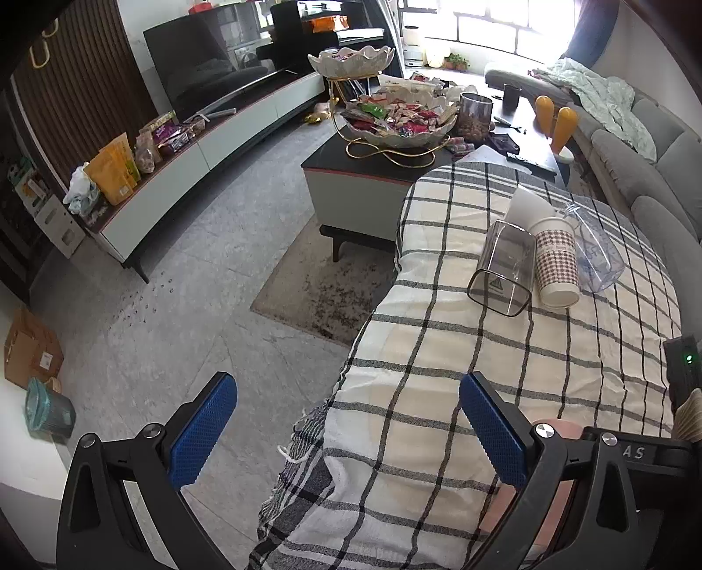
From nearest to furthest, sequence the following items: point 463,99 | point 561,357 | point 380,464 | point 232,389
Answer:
point 232,389 → point 380,464 → point 561,357 → point 463,99

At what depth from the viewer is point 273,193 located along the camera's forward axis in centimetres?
127.2

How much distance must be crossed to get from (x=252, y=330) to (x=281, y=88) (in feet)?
5.19

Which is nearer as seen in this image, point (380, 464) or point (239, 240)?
point (380, 464)

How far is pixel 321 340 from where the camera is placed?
81.6 cm

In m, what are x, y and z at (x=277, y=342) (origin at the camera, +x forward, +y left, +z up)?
(0.830, 0.227, -0.140)

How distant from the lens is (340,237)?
0.82 meters

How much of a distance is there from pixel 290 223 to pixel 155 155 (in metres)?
0.78

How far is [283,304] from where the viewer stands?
897mm

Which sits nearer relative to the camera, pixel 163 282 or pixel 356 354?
pixel 356 354

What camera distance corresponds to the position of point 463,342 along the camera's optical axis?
0.26 metres

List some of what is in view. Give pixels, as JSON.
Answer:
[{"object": "clear glass", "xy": [503, 274]}]

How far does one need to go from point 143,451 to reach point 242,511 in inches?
32.29

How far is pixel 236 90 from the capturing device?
1.31 metres

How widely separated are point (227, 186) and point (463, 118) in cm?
132.3

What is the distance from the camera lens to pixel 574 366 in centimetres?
21.8

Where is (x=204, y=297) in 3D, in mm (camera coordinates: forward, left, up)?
(967, 572, 1)

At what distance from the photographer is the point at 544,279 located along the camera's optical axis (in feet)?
0.80
